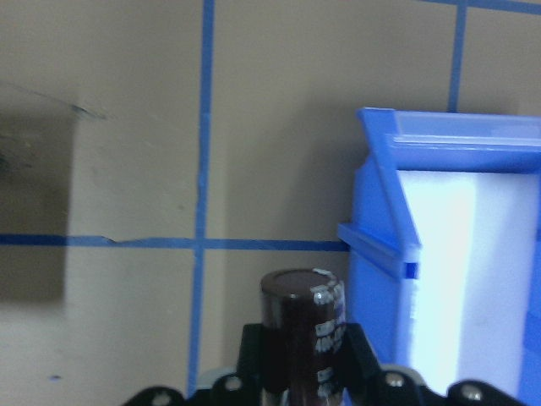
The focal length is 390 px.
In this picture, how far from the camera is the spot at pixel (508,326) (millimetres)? 399 mm
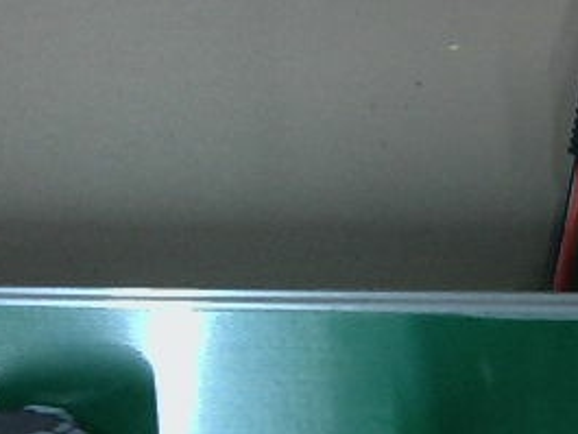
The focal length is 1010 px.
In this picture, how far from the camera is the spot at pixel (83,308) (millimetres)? 196 mm
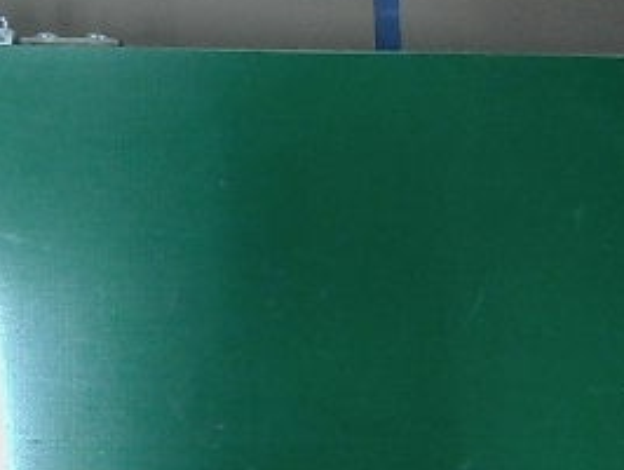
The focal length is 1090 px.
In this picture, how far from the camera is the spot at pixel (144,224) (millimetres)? 354 mm
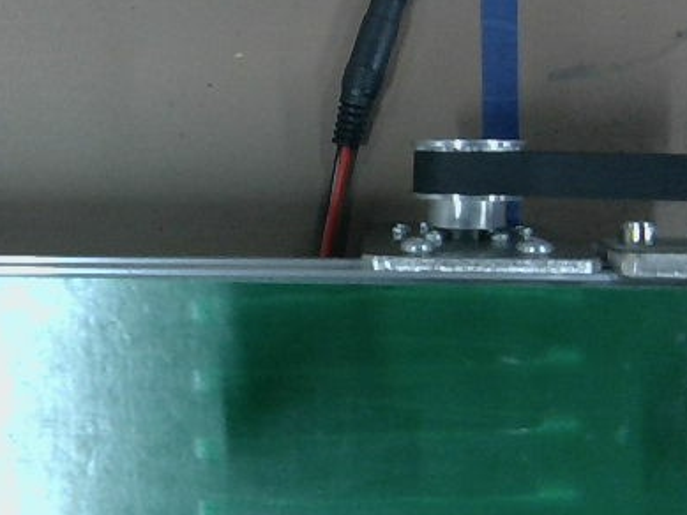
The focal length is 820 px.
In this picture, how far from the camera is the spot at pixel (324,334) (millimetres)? 177 mm
